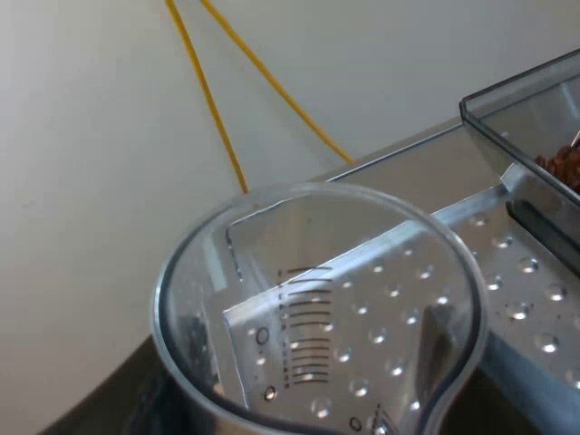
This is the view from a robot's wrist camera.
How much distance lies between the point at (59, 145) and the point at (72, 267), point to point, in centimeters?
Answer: 23.8
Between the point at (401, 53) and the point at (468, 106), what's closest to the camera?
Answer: point at (468, 106)
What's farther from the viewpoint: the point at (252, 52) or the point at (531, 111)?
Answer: point at (252, 52)
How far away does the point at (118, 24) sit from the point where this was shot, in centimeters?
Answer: 81.2
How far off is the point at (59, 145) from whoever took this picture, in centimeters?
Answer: 88.4
